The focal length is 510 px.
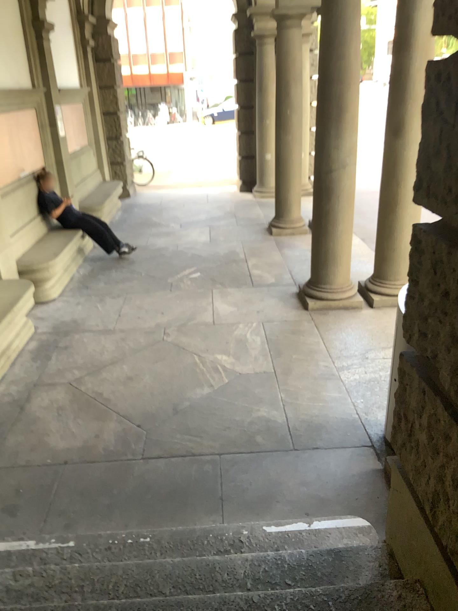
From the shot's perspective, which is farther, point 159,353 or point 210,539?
point 159,353

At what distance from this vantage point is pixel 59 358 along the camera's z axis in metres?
4.54

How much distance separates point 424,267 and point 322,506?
5.47 feet

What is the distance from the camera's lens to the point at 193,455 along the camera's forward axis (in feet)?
10.8

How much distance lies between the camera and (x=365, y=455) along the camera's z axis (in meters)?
3.20

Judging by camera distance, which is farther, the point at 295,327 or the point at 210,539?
the point at 295,327

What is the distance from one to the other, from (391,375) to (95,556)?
6.65 ft

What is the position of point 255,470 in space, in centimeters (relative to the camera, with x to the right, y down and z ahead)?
(17, 105, 313)

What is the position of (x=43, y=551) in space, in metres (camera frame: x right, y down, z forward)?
(-0.87, 1.19, 2.39)

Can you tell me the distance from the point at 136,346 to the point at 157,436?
1.37m

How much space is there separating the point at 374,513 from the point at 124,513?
1.37 meters

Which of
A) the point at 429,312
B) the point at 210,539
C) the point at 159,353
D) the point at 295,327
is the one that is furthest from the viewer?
the point at 295,327

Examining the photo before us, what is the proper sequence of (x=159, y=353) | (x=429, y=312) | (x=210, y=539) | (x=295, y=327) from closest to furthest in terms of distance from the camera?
(x=429, y=312) < (x=210, y=539) < (x=159, y=353) < (x=295, y=327)

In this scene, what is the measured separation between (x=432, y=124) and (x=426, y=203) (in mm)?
241

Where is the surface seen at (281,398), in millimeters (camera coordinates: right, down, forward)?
(403, 751, 3842)

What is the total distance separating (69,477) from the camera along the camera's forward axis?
315cm

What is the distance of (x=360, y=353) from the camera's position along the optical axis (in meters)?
4.42

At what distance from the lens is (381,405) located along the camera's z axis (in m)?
3.69

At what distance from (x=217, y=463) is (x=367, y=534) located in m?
1.06

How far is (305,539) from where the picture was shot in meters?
2.41

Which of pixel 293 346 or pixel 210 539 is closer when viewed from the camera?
pixel 210 539

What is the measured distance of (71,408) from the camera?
12.6 ft

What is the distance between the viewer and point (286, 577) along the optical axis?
6.84ft
